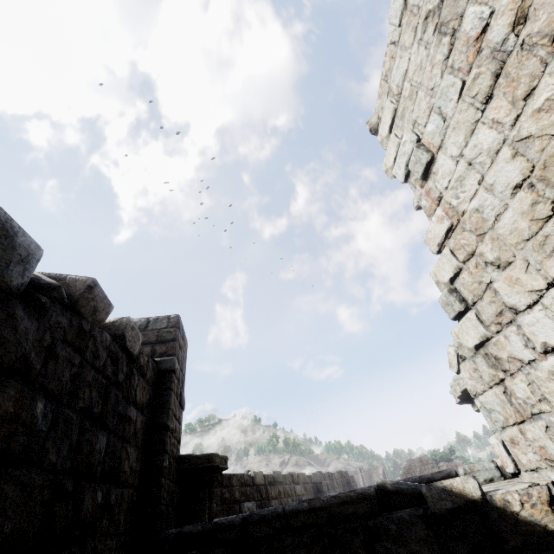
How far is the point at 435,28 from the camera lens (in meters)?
3.29

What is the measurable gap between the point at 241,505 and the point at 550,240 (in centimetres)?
1018

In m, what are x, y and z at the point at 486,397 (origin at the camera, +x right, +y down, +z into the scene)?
(2.66, 1.53, 3.52)

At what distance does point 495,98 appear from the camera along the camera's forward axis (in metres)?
2.70

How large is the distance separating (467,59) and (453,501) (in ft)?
15.3

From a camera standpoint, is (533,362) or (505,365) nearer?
(533,362)

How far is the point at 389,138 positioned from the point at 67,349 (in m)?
5.32

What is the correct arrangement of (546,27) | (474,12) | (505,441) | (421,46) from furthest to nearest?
(421,46) → (505,441) → (474,12) → (546,27)

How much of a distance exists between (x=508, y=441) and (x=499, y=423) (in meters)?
0.18

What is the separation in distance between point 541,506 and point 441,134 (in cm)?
412

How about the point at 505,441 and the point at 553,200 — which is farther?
the point at 505,441

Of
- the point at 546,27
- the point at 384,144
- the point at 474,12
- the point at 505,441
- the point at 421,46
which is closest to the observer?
the point at 546,27

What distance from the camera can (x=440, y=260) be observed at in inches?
152

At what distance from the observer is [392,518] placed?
3039mm

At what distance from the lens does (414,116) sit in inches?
156

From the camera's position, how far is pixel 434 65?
3.42 meters

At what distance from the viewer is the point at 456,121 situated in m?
3.22

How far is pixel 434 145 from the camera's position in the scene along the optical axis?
3648mm

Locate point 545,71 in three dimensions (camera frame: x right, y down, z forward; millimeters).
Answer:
(2168, -1658, 2234)

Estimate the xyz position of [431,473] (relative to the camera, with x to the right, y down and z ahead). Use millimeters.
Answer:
(2464, 3141, 4418)

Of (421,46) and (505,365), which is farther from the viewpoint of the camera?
(421,46)

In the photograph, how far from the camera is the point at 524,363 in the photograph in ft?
9.49

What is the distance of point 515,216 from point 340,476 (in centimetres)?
1943
